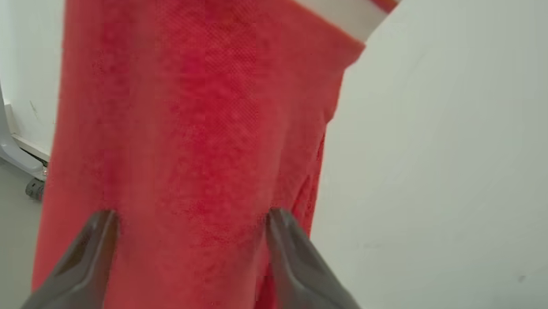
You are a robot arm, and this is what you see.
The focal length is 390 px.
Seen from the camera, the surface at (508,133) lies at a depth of 50.9 cm.
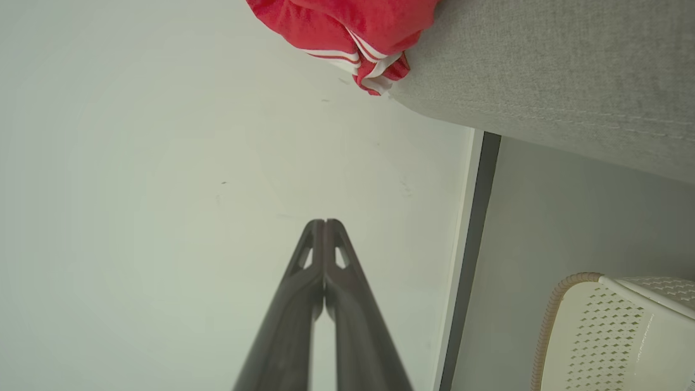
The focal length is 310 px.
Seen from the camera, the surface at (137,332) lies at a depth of 69.9 cm.
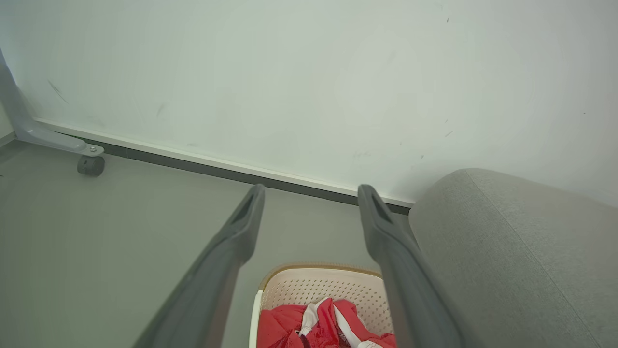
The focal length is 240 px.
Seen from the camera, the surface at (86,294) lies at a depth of 41.3 cm.
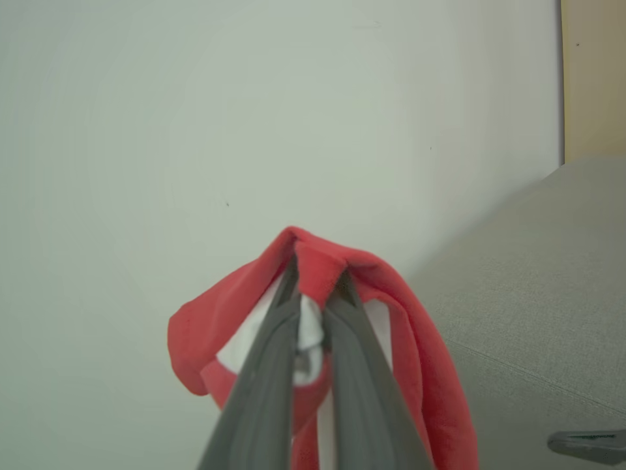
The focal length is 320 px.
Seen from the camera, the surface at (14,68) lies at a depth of 36.0 cm.
